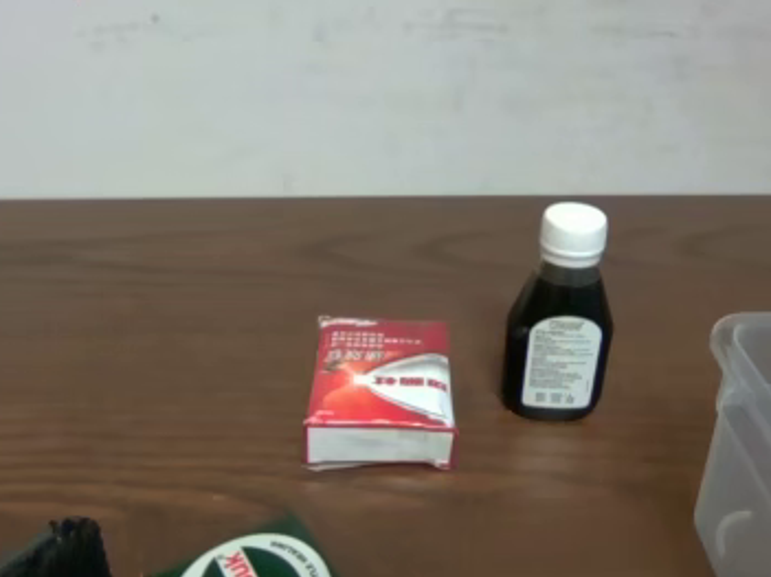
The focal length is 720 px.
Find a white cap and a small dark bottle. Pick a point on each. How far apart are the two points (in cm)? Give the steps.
White cap: pixel (572, 220), depth: about 32.7 cm
Small dark bottle: pixel (559, 319), depth: about 34.1 cm
Difference across the image: about 4.6 cm
Depth difference = 34.1 - 32.7 = 1.4 cm
Distance = sqrt(difference across the image^2 + depth difference^2) = sqrt(4.6^2 + 1.4^2) = 4.8 cm
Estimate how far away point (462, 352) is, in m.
0.42
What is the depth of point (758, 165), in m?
0.63
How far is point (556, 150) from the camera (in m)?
0.60
